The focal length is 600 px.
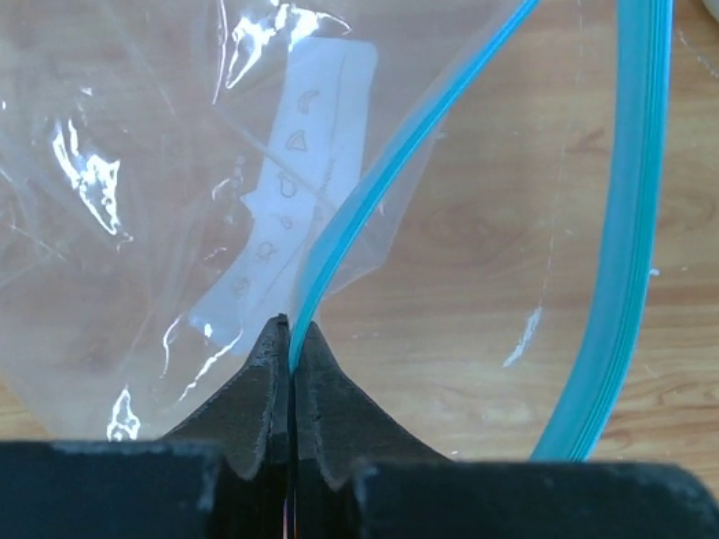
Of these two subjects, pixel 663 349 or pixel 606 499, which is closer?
pixel 606 499

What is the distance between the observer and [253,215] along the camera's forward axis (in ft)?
0.92

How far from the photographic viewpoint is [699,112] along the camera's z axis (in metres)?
0.30

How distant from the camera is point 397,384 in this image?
0.957 feet

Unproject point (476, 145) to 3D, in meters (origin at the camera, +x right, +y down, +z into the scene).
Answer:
(0.055, -0.060, 0.293)

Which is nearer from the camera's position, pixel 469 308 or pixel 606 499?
pixel 606 499

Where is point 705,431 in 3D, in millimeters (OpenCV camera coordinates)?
(170, 80, 311)

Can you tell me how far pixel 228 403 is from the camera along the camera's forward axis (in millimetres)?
93

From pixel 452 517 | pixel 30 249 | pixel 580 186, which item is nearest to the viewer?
pixel 452 517

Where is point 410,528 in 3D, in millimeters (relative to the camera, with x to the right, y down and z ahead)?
(3, 14, 33)

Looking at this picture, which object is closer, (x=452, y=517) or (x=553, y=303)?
(x=452, y=517)

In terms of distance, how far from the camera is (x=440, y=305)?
29.3 cm

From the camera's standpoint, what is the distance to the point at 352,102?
0.28m

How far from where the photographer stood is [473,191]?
0.29m

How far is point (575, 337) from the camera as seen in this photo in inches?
11.85

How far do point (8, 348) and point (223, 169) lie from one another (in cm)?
13.5

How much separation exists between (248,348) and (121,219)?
0.09 meters

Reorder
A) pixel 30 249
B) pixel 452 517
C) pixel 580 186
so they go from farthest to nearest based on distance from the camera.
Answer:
pixel 580 186
pixel 30 249
pixel 452 517

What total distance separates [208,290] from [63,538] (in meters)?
0.26

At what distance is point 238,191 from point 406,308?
9.8 centimetres

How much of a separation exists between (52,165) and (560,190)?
24.4 centimetres

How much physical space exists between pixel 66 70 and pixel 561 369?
27.8cm

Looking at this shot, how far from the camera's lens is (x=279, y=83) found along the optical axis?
280 mm
